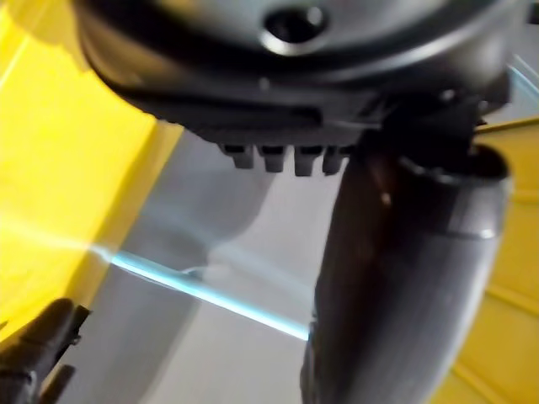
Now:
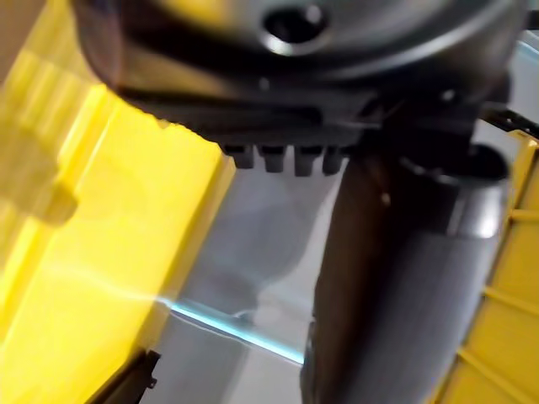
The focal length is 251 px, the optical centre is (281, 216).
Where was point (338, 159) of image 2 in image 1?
on the gripper
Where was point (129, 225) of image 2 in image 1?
[43, 138]
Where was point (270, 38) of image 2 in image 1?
moved
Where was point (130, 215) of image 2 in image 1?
[43, 126]
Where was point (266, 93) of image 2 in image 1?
on the gripper
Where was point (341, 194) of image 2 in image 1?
on the gripper
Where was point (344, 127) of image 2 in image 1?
on the gripper
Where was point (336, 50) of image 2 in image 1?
on the gripper
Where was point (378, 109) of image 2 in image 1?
on the gripper
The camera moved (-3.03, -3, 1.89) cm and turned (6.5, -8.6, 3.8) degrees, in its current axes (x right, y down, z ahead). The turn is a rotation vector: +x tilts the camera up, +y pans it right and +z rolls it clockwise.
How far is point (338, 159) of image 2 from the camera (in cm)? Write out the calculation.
Same point in image 1: it moves with the camera, so can't triangulate
Depth: about 8.0 cm
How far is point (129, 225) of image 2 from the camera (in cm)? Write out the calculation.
Same point in image 1: (43, 138)
Lens distortion: small
Without the rotation = (43, 138) rotated by (-6.5, 8.6, -3.8) degrees = (107, 188)
Shift in y = 188 - 225 = -37 px
Pixels from centre = 188 - 216 = -28 px
Depth = (focal length * move down - pixels from centre * move ahead) / shift = (251 * (-3) - (-28) * 1.89) / (-37) = (-753 - (-52.92)) / (-37) = -700.08 / (-37) = 18.9 cm
